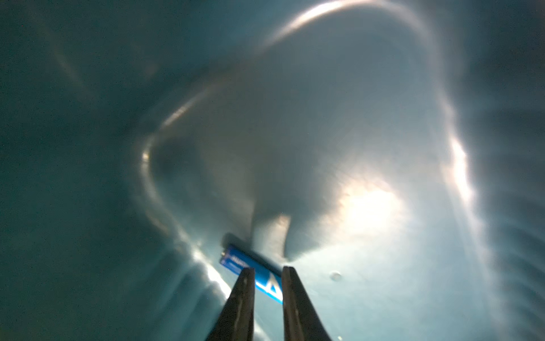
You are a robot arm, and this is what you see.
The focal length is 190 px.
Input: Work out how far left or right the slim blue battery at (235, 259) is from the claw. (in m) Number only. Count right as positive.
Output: -0.02
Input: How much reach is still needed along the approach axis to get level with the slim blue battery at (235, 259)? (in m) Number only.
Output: 0.01
